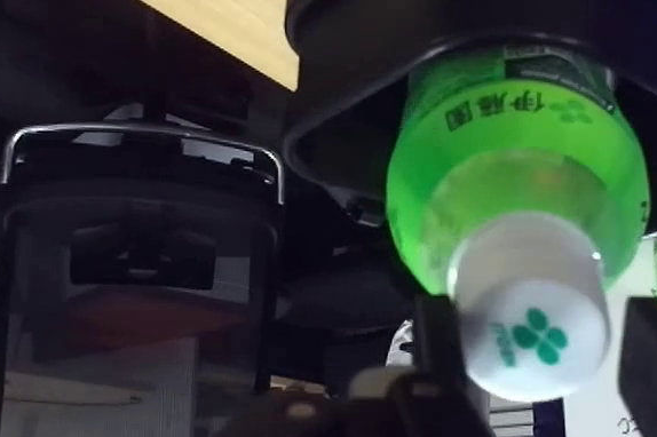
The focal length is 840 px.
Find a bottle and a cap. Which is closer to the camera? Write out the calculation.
Bottle: at (515, 174), depth ~ 18.3 cm
Cap: at (525, 271), depth ~ 15.8 cm
Compare the depths: 15.8 < 18.3
Answer: cap
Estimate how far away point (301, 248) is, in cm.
245.8
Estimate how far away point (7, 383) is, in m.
1.39
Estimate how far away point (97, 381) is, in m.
1.51
